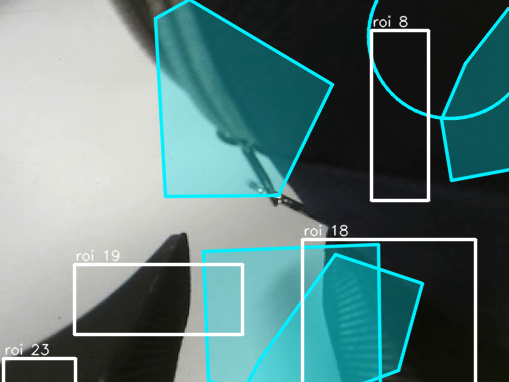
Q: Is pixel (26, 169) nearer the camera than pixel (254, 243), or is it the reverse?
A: pixel (254, 243)
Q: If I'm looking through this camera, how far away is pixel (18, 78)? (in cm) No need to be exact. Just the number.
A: 32
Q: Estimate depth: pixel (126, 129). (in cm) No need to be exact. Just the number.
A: 25
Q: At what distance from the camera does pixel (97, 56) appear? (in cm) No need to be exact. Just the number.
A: 30
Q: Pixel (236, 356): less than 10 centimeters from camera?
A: no
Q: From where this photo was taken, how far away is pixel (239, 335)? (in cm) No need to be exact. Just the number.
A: 17
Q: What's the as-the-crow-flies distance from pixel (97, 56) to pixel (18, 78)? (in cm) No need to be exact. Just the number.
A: 7
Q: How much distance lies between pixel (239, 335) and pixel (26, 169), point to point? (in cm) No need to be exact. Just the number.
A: 18
